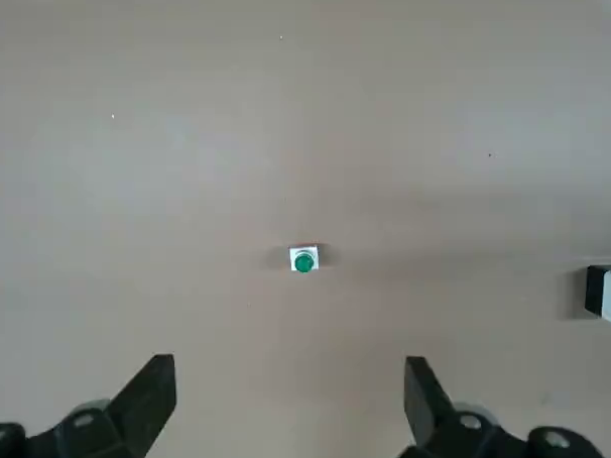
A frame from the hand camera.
Quick check: how far is the green switch near (302, 260) from point (413, 47)? A rough figure will do.
0.33 meters.
Quick check: how far is point (277, 203) from point (243, 391)? A rough figure will do.
0.29 meters.
Quick check: how far is point (432, 276) from point (400, 59)? A rough figure will do.
0.31 meters.
Quick check: how far is point (102, 432) from point (292, 109)? A rough figure will do.
0.50 meters.
Could you estimate how far point (400, 59) is from the camera? A rough figure will do.
0.54 meters.
I want to know how far the green switch near (302, 260) is from the camera. A rough figure will do.
0.50 meters.
How much distance separates the camera from point (432, 276)? A rough figure will do.
0.57 meters.
